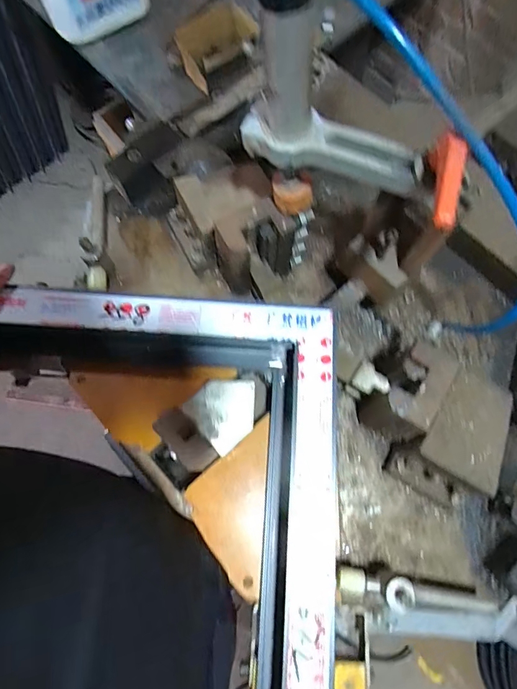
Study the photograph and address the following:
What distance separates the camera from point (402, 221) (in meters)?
0.40

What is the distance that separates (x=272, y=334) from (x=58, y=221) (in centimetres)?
155.7

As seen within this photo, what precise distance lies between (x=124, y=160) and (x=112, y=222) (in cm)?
8.7

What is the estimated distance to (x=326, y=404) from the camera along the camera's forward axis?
1.458 ft

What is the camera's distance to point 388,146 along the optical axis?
0.36 meters

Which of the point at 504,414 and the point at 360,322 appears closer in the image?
the point at 504,414

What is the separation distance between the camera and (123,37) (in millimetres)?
930

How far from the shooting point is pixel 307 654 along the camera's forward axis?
0.38 m

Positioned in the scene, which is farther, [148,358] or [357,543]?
[148,358]

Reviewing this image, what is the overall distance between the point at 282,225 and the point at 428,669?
4.487 ft

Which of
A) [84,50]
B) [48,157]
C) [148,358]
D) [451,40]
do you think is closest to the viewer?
[148,358]

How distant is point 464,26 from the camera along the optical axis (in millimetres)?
1121

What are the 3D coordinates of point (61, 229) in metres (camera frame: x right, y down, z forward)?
(-0.794, -0.462, 1.680)

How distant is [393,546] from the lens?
1.546ft

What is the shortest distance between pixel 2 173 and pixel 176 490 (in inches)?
70.82

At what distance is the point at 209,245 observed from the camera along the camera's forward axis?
513mm

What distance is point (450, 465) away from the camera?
0.41 meters

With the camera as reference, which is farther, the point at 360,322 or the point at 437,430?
the point at 360,322

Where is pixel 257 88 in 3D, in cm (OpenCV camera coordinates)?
(-0.2, -36.1, 58.8)

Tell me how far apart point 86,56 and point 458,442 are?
1.10m

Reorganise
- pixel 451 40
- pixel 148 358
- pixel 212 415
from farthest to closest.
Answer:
pixel 451 40, pixel 148 358, pixel 212 415

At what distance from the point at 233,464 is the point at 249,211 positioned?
30.2 cm

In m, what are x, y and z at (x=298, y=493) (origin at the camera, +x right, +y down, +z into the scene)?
(0.041, 0.155, 0.424)
